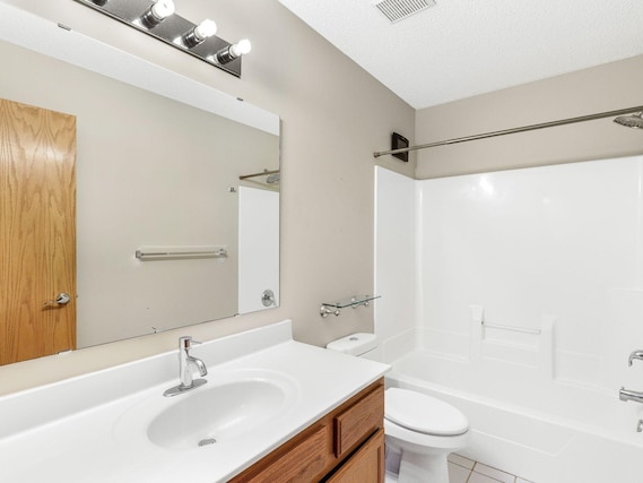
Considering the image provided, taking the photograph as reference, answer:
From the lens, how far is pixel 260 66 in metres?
1.56

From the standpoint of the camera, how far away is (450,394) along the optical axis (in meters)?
2.08

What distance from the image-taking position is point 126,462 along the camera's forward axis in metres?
0.74

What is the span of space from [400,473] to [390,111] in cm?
233

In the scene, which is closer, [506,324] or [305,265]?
[305,265]

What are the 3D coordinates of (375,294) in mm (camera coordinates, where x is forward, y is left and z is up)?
(2402, -378, -372)

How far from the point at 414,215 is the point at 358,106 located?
44.5 inches

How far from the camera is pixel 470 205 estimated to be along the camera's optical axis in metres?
2.75

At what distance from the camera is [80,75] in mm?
1014

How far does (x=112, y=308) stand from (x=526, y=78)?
2.86 m

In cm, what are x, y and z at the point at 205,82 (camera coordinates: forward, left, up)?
(135, 46, 63)

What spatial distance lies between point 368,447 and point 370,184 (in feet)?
5.24

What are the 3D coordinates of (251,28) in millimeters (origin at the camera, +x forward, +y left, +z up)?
(1516, 313, 946)

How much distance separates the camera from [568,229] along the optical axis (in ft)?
7.83

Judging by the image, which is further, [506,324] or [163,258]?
[506,324]

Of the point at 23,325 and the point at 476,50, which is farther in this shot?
the point at 476,50

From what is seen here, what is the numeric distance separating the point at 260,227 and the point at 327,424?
86 cm

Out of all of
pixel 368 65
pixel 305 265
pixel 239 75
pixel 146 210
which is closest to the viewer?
pixel 146 210

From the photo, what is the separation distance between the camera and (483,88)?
2595 mm

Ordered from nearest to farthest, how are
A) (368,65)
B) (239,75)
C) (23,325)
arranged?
1. (23,325)
2. (239,75)
3. (368,65)

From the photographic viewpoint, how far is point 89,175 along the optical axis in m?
1.03

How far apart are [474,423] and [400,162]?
187cm

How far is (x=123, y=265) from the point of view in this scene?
1.11 m
